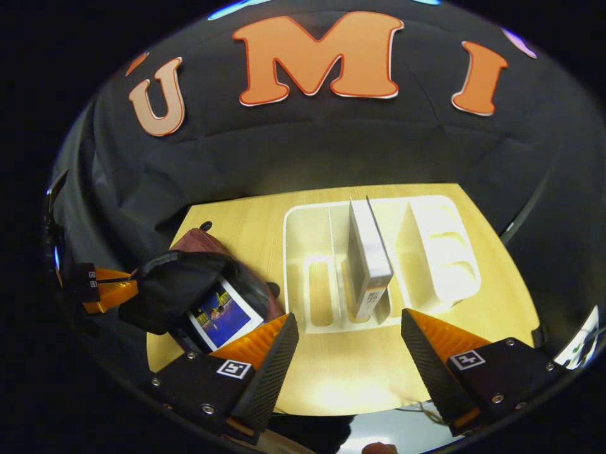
[INFO] the white bookshelf near (439, 265) distance from viewpoint: 11.5 inches
[INFO] the surface at (278, 341) camera distance: 4.2 inches
[INFO] which nearer the surface at (240, 175) vs the surface at (271, 111): the surface at (271, 111)
[INFO] lens-to-surface at (357, 128) distance: 17.7 inches
[INFO] the surface at (219, 123) depth (from camera): 17.4 inches
[INFO] farther from camera (the surface at (254, 333) vs the surface at (329, 327)): the surface at (329, 327)
